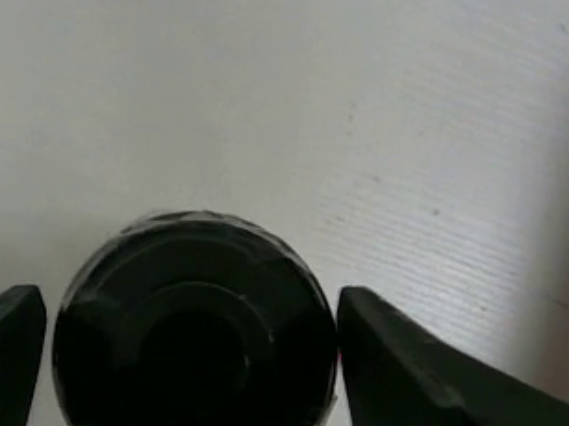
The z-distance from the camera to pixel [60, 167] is 24.7 centimeters.
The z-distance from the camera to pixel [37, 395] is 23.8 centimeters.
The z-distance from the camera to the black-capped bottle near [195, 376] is 13.0 centimeters.
